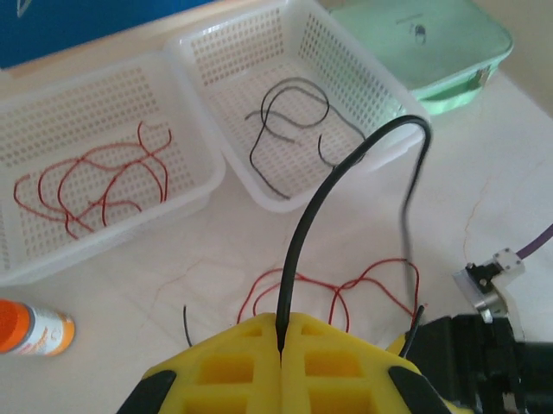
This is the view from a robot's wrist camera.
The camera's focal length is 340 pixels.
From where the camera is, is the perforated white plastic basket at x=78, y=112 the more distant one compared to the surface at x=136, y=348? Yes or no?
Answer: yes
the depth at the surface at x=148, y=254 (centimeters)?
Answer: around 47.6cm
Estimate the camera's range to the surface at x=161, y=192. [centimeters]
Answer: around 49.7cm
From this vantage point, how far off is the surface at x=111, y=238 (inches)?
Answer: around 16.5in
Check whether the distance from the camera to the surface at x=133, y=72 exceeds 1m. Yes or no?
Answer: no
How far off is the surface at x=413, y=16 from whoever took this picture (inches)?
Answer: around 22.1in
